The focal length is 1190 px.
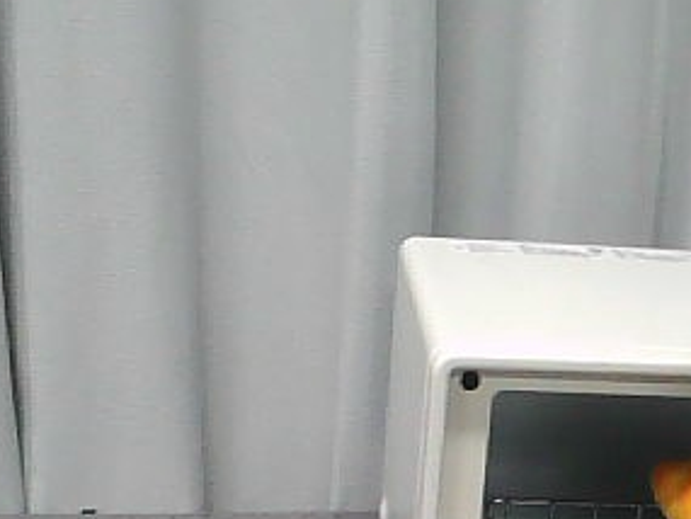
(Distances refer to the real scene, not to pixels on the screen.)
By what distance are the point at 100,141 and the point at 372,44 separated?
0.164 meters

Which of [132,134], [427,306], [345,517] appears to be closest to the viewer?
[427,306]

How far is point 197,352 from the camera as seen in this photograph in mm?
758

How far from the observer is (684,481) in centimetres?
51.3

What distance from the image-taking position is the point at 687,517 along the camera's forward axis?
1.629 ft

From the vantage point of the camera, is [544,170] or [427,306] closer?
[427,306]

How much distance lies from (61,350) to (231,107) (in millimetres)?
175

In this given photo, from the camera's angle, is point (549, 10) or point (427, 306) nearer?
point (427, 306)

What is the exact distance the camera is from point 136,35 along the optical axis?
699 millimetres

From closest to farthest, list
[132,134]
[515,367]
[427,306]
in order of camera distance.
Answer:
[515,367] → [427,306] → [132,134]

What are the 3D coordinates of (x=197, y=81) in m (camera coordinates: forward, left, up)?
(0.725, 0.084, 0.103)

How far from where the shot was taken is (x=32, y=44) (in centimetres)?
69.6

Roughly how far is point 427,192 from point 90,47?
0.673 ft

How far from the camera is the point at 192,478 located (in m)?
0.768

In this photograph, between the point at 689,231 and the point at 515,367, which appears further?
the point at 689,231

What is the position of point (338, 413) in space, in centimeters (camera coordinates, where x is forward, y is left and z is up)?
(76.5, 0.5, -9.8)

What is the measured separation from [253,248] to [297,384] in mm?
92

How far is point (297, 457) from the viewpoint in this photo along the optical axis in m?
0.780

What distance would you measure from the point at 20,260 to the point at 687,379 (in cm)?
41.8

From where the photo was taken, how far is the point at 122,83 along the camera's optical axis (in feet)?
2.313

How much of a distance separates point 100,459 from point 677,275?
374mm

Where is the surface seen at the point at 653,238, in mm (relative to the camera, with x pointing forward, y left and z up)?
(784, -205, 15)

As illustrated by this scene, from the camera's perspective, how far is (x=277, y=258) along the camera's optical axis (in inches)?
29.55
